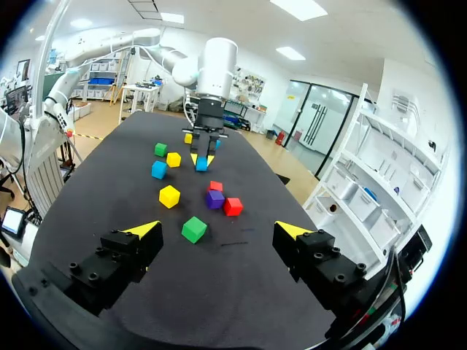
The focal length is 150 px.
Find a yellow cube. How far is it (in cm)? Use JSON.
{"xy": [169, 196], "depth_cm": 28.3}
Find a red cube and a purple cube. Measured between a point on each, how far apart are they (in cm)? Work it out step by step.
Red cube: pixel (232, 204), depth ≈ 32.8 cm
Purple cube: pixel (214, 197), depth ≈ 32.9 cm
Gap in the image plane ≈ 4.1 cm
Depth gap = 32.9 − 32.8 = 0.1 cm
Total distance = √(gap in the image plane² + depth gap²) = √(4.1² + 0.1²) = 4.1 cm
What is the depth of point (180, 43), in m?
3.187
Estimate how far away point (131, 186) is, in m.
0.302
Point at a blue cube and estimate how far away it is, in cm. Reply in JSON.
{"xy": [159, 167], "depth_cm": 35.0}
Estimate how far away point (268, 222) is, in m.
0.358
